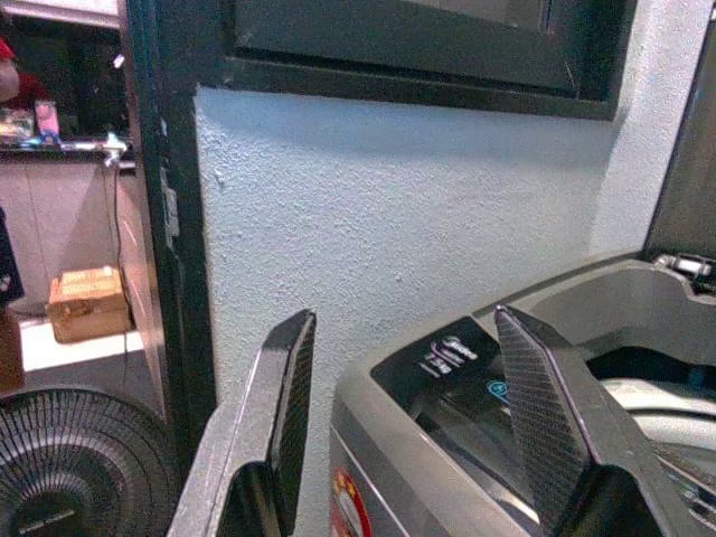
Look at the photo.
hey which is further back, the fan near (79, 460) or the point at (176, 59)
Answer in a sentence.
Answer:
It's the fan near (79, 460).
Determine whether the point at (450, 47) is positioned at a distance of less than 40 inches from the camera. Return a boolean.
Answer:
True
Okay, how far behind the point at (470, 433) does the point at (119, 416) sit? No need to be exact. Answer in a sentence.
Answer:
The point at (119, 416) sits 14 inches further back.
